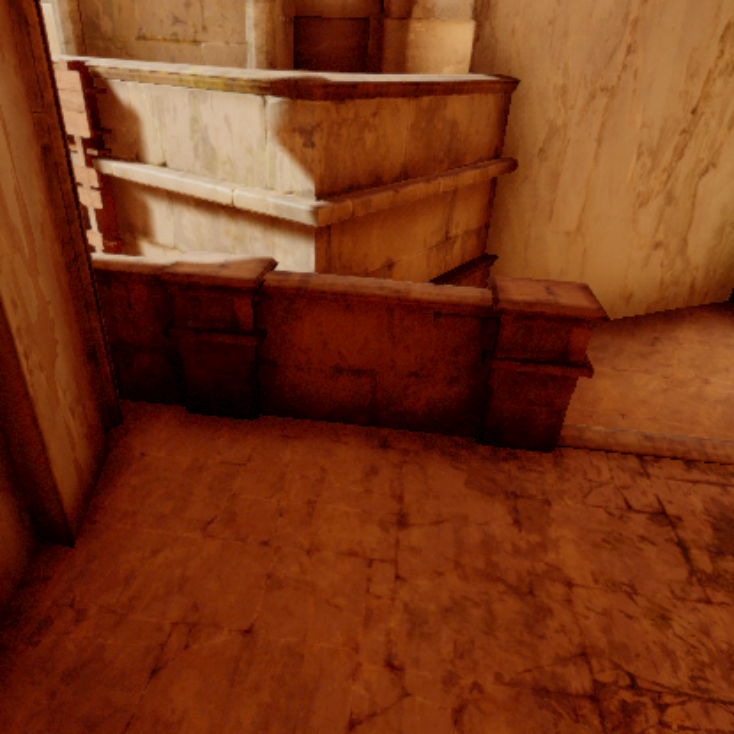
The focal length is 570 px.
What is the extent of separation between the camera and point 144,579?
10.1ft

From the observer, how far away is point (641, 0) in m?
7.00

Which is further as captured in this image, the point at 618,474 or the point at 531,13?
the point at 531,13

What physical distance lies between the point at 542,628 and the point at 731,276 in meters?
8.05

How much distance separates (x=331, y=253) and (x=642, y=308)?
592 cm

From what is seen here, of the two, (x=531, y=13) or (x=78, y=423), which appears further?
(x=531, y=13)

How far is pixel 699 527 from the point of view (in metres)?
3.78

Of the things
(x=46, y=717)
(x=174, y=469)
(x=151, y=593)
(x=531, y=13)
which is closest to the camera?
(x=46, y=717)

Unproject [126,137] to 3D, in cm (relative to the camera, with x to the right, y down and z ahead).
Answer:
(-254, -239, 601)

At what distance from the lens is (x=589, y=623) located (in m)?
3.04

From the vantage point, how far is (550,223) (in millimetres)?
8099

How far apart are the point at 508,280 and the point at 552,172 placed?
4217mm

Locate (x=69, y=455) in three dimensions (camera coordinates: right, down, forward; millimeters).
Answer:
(-1777, 534, 3276)

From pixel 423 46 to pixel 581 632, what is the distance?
6345mm

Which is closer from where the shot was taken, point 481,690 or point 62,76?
point 481,690

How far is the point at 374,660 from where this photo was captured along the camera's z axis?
2747 mm

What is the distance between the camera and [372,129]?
518cm

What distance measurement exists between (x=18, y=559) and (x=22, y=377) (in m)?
1.10

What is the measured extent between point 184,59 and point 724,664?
779 cm

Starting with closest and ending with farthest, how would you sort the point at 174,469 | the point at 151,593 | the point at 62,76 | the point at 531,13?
the point at 151,593, the point at 174,469, the point at 62,76, the point at 531,13

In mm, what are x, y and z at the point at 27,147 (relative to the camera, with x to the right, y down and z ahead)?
(-1755, -1120, 2926)

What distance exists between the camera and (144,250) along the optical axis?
656cm

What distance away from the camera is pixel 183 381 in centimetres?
450
